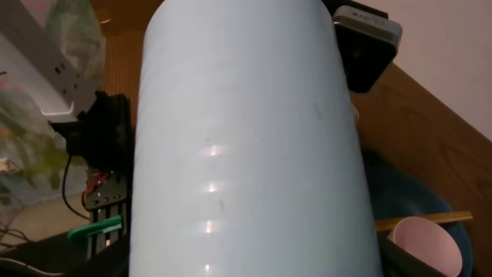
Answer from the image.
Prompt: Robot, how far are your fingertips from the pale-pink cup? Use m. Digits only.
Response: 0.344

